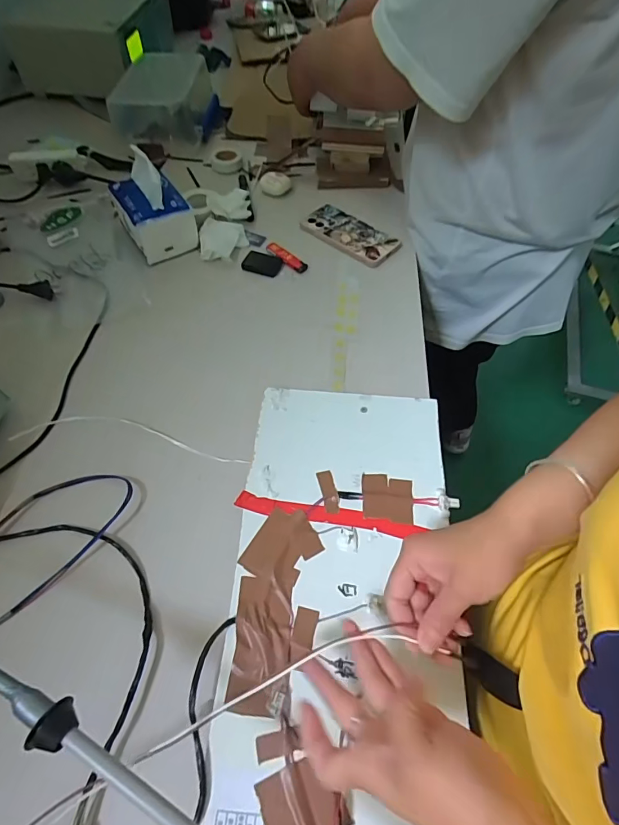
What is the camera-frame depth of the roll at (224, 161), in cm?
81.4
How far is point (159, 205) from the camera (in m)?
0.608
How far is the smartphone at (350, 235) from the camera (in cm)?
70.2
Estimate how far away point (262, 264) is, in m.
0.672
